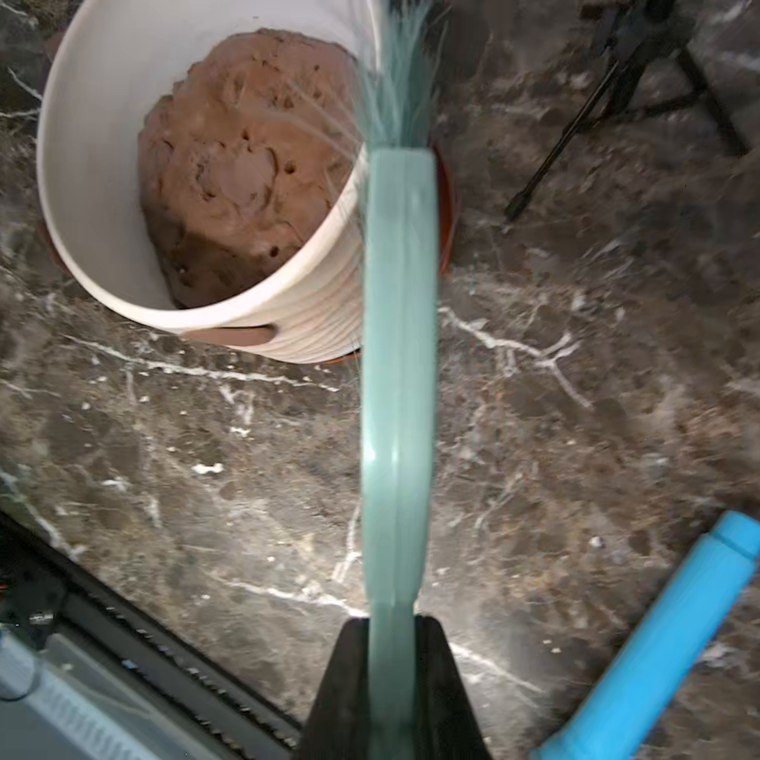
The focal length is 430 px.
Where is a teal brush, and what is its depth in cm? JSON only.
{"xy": [398, 397], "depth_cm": 6.3}
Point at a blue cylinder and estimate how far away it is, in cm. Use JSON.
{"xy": [609, 726], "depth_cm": 26.9}
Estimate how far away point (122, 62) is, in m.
0.26
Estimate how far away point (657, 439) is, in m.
0.31
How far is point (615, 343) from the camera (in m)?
0.32
